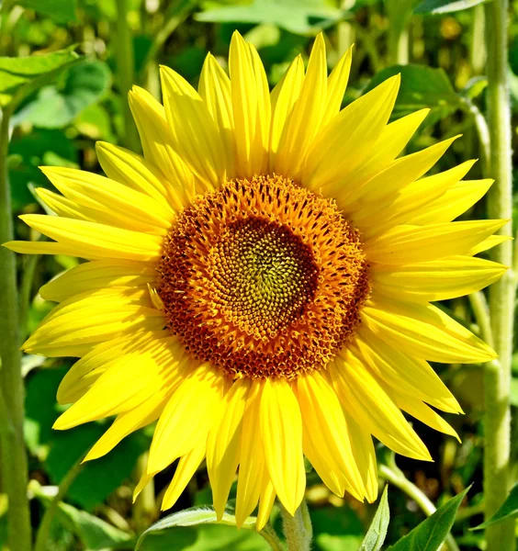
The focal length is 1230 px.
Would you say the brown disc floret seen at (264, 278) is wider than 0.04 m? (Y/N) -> Y
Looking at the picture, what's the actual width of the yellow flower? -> about 0.196 m
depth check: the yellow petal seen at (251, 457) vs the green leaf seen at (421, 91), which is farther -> the green leaf
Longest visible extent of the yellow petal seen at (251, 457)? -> about 0.059 m
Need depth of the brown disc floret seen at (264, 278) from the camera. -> about 0.537 m
